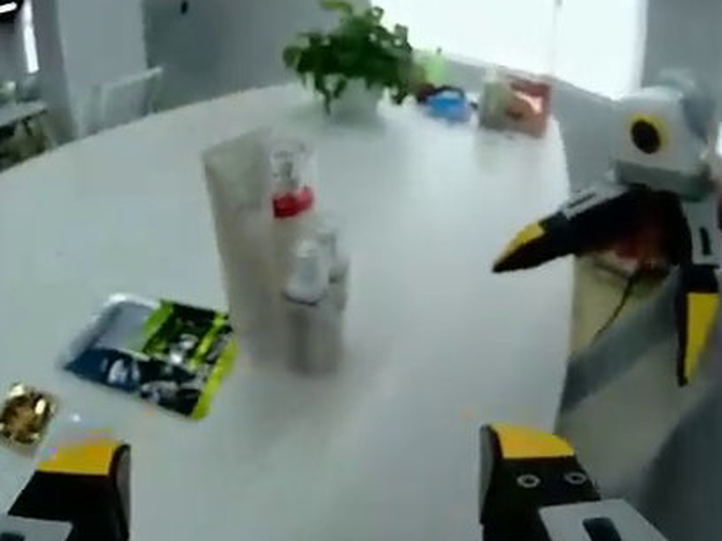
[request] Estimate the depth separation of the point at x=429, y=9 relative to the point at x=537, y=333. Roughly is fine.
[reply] Approximately 158 cm.
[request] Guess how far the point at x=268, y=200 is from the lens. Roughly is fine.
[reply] Around 25 cm.
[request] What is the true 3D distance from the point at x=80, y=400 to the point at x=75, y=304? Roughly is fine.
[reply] Around 13 cm.
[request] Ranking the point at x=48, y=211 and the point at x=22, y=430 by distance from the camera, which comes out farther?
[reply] My answer is the point at x=48, y=211.
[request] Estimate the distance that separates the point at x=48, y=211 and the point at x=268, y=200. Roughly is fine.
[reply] Around 51 cm, point to point.
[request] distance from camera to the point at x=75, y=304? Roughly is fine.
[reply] 32 cm or so.
